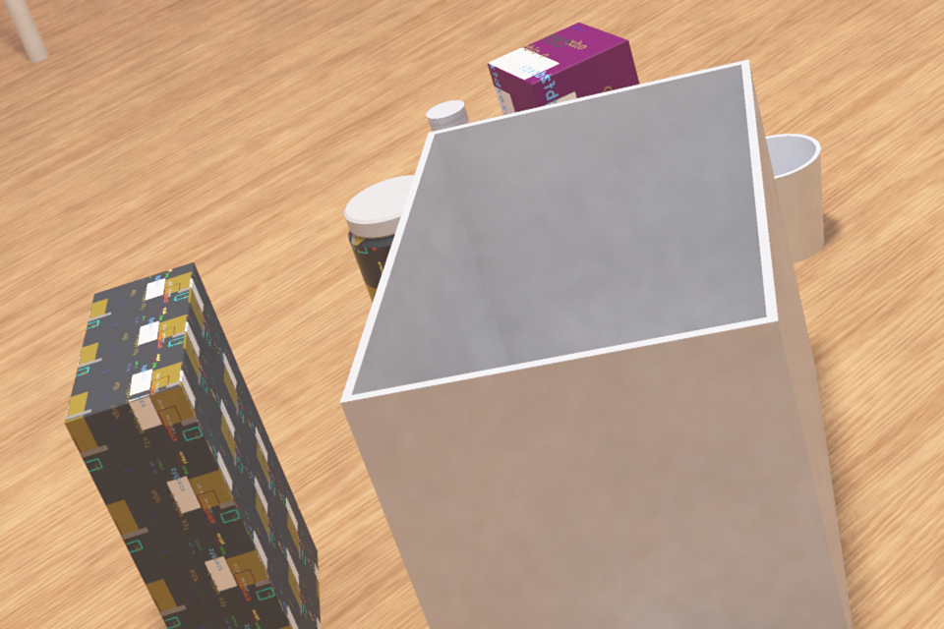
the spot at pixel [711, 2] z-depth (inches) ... 65.5
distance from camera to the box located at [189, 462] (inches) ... 31.1
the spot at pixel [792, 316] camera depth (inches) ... 31.9
